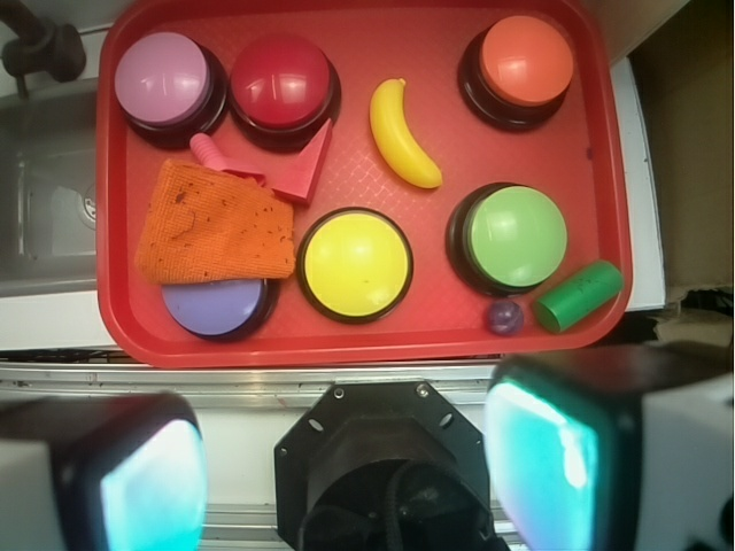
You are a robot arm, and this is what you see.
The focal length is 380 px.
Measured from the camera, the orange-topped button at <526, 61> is 262 millimetres away.
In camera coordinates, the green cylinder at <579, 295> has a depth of 270 millimetres.
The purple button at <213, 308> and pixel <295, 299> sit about 61 millimetres from each other.
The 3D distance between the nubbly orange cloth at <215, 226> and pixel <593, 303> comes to 271 millimetres.
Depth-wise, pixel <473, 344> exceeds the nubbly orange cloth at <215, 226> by 48 millimetres.
